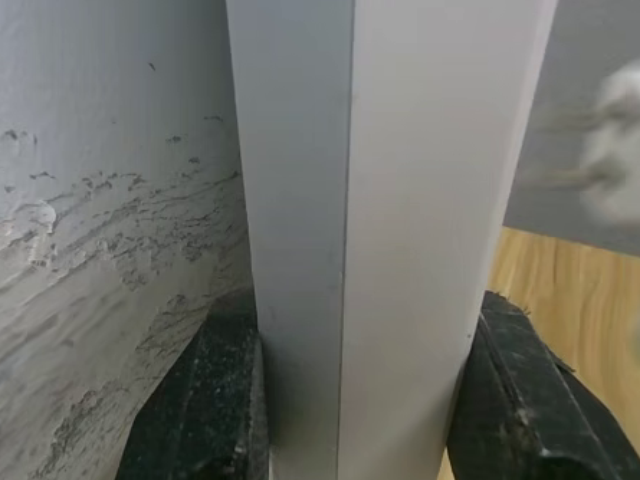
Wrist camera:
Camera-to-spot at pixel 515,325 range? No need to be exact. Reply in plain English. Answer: Maybe 3 inches.
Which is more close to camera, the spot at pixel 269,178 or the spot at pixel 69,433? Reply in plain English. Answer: The spot at pixel 269,178 is in front.
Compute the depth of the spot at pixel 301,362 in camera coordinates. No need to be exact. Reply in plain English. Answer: Close to 3 inches.
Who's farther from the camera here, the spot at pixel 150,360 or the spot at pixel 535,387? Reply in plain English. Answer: Farther: the spot at pixel 150,360
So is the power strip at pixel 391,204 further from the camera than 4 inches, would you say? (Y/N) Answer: N
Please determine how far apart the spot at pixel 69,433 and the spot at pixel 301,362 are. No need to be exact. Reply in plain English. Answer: Best guess: 2 inches.
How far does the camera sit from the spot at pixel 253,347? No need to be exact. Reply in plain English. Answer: The depth is 3 inches.
